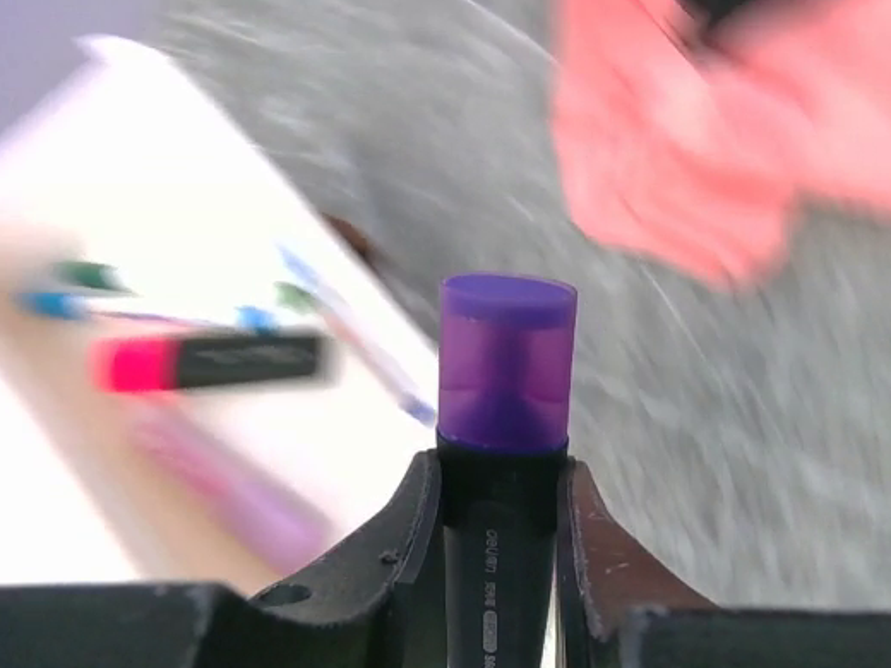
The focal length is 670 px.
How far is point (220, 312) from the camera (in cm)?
32.0
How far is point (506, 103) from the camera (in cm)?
51.0
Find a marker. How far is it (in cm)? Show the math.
Pixel: (184, 362)
Endpoints: (93, 367), (324, 354)
Size in the image = √((324 - 93)² + (367 - 354)²) = 231 px
Physical size ≈ 11.1 cm
Depth = focal length × physical size / size in the image = 670 × 11.1 / 231 = 32.2 cm
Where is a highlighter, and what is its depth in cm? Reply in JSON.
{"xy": [506, 328], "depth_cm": 12.0}
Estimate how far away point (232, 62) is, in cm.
55.0
